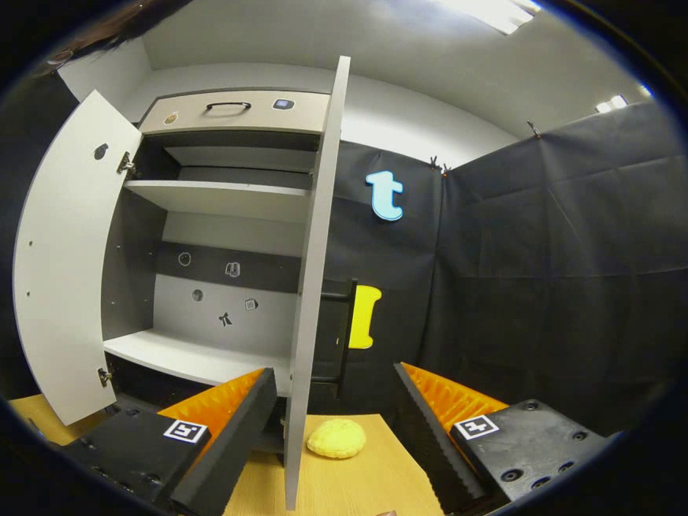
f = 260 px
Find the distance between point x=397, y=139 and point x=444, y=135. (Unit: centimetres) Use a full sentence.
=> The estimated distance from point x=444, y=135 to point x=397, y=139 is 44.7 cm.
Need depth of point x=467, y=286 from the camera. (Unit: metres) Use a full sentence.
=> The estimated depth of point x=467, y=286 from the camera is 0.976 m.
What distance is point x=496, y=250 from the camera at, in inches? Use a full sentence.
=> From the viewpoint of this photo, point x=496, y=250 is 34.4 in away.
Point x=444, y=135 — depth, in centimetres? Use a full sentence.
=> The distance from the camera to point x=444, y=135 is 150.5 cm.
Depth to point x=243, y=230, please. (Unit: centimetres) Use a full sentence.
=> Point x=243, y=230 is at a depth of 75.2 cm.
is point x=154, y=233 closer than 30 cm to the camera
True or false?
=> False
